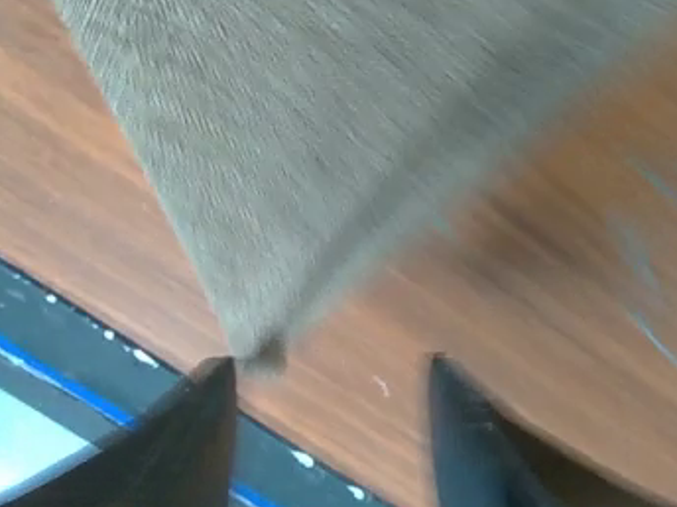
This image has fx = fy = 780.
Okay, the spot at pixel (626, 338) versus the spot at pixel (479, 452): which one's closer to the camera? Tell me briefly. Should be the spot at pixel (479, 452).
For this photo, is the spot at pixel (18, 132) or the spot at pixel (54, 496) closer to the camera? Answer in a sentence. That's the spot at pixel (54, 496).
Which lies at the greater depth: the spot at pixel (648, 142) or the spot at pixel (410, 156)? Answer in a sentence. It's the spot at pixel (410, 156).
The spot at pixel (166, 502) — depth? Answer in a sentence. Its depth is about 0.081 meters.
